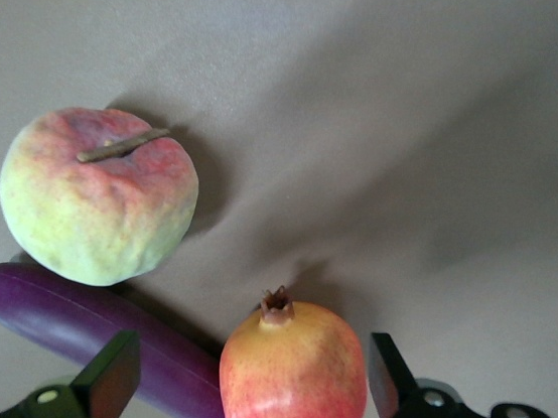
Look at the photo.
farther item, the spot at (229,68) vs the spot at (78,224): The spot at (229,68).
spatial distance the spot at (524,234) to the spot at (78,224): 0.202 m.
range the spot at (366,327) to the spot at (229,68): 0.156 m.
